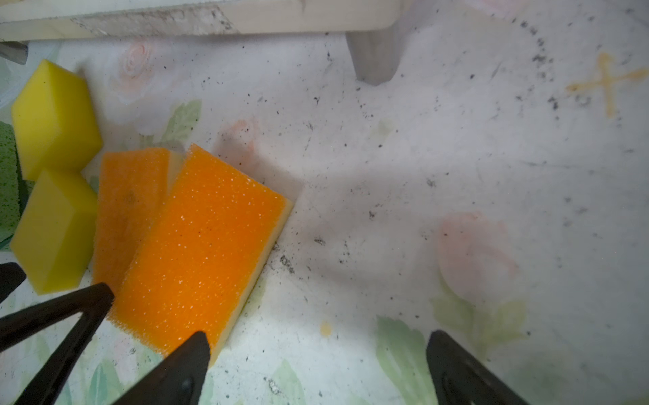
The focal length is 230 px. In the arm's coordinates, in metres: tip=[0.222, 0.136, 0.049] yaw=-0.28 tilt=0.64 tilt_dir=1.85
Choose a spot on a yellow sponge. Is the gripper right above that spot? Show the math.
Yellow sponge: at (55, 125)
Going straight down, the gripper lands at: (342, 310)
Error right in the picture ≈ -0.247 m
Error up in the picture ≈ 0.131 m
Picture right, in the arm's axes = (cos(yaw), sin(yaw)) = (cos(-0.28), sin(-0.28)) = (0.961, -0.276)
Picture up, in the arm's axes = (-sin(yaw), cos(yaw)) = (0.276, 0.961)
Move = error right × picture right + error up × picture up = -0.247 × (0.961, -0.276) + 0.131 × (0.276, 0.961) = (-0.201, 0.194) m
Goal = tip + move = (0.222, 0.136) + (-0.201, 0.194) = (0.021, 0.330) m
Length of the move = √((-0.201)² + 0.194²) = 0.279 m
Lined up (within 0.02 m)? 0.279 ≥ 0.02, so no
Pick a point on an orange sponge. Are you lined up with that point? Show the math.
Orange sponge: at (203, 252)
Going straight down, the gripper lands at: (342, 310)
Error right in the picture ≈ -0.077 m
Error up in the picture ≈ 0.032 m
Picture right, in the arm's axes = (cos(yaw), sin(yaw)) = (cos(-0.28), sin(-0.28)) = (0.961, -0.276)
Picture up, in the arm's axes = (-sin(yaw), cos(yaw)) = (0.276, 0.961)
Move = error right × picture right + error up × picture up = -0.077 × (0.961, -0.276) + 0.032 × (0.276, 0.961) = (-0.065, 0.052) m
Goal = tip + move = (0.222, 0.136) + (-0.065, 0.052) = (0.157, 0.188) m
Length of the move = √((-0.065)² + 0.052²) = 0.083 m
Lined up (within 0.02 m)? 0.083 ≥ 0.02, so no
